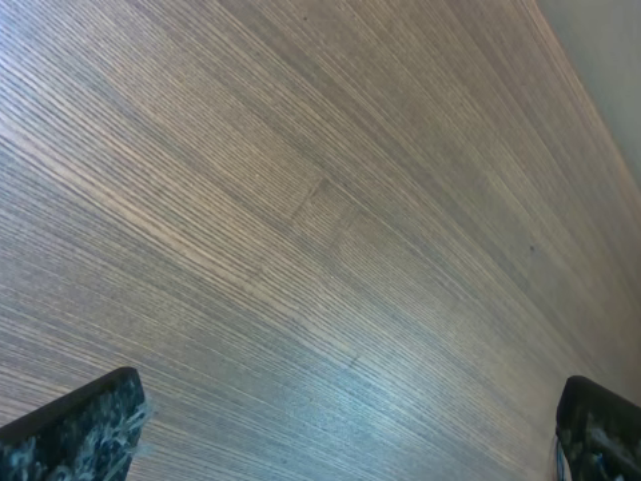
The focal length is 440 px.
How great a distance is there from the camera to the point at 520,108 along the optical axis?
0.397 m

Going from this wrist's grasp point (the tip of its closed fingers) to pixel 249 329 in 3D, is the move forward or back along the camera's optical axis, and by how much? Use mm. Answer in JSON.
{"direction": "forward", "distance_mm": 188}

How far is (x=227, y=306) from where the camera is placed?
10.84 inches

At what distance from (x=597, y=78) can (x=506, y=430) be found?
14.98 inches

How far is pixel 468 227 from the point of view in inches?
14.68

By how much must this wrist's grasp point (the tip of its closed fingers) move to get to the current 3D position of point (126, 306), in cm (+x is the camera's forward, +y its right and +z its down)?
(15.4, -11.4, 0.3)

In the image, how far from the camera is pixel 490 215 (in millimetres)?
386

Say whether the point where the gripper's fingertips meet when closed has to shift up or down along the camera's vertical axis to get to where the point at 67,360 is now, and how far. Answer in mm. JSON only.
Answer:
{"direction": "down", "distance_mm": 29}

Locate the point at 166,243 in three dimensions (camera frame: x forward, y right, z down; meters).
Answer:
(0.256, -0.088, 0.002)

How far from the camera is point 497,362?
0.403 m

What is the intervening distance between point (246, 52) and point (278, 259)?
13.1 centimetres

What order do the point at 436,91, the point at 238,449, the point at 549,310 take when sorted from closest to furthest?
1. the point at 238,449
2. the point at 436,91
3. the point at 549,310

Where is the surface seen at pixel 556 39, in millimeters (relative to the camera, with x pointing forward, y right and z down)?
(417, 239, -204)

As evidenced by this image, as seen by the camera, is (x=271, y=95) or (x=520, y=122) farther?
(x=520, y=122)

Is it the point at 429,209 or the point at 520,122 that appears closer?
the point at 429,209

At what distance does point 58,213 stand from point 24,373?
0.270ft

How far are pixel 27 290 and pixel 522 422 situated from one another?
0.439 meters

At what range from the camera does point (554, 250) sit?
43.7cm

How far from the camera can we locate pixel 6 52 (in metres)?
0.217

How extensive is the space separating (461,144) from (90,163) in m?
0.276

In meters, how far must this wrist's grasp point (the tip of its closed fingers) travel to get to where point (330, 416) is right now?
0.241

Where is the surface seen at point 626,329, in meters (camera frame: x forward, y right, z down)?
(0.522, 0.395, 0.115)

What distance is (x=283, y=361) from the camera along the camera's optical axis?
29.6 centimetres

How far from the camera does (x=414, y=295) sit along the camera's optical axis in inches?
13.69

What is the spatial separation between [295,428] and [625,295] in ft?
1.512

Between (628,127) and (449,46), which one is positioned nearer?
(449,46)

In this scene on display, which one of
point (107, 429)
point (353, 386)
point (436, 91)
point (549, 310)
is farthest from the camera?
point (549, 310)
